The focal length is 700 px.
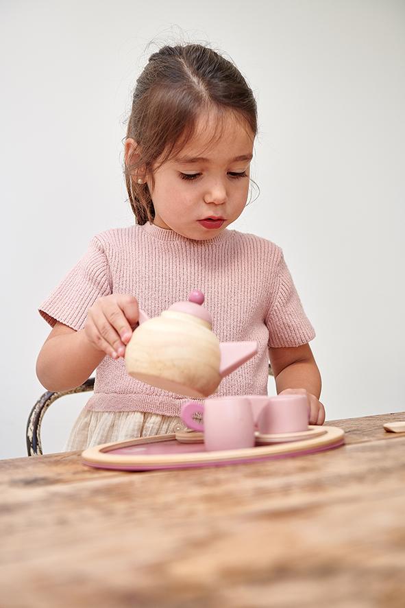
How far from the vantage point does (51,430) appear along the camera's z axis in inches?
94.0

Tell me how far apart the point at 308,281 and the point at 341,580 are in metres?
2.44

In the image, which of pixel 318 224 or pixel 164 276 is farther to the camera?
pixel 318 224

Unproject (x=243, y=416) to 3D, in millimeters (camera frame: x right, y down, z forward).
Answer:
(35, 96, 601)

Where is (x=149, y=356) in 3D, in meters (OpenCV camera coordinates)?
(-0.04, 0.04, 0.59)

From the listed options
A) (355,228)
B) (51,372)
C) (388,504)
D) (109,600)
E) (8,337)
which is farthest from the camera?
(355,228)

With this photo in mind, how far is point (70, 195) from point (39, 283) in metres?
0.32

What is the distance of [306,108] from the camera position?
2.73 meters

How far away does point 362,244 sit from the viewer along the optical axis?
9.05 feet

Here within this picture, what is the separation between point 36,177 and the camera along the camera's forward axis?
2395 millimetres

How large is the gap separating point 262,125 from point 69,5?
2.67 feet

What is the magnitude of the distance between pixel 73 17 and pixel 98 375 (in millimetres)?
1704

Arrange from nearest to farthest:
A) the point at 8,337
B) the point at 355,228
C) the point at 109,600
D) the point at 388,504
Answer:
the point at 109,600 → the point at 388,504 → the point at 8,337 → the point at 355,228

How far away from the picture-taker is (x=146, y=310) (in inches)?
43.8

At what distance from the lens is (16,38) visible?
2357 mm

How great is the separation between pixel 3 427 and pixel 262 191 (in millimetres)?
1264

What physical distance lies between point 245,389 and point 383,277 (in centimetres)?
182

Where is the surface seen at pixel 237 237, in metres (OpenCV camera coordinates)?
(0.06, -0.11, 1.21)

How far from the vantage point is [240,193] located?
3.29 feet

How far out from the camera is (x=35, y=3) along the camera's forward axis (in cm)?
238

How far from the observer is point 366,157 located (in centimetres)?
279

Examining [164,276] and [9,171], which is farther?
[9,171]

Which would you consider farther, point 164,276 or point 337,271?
point 337,271
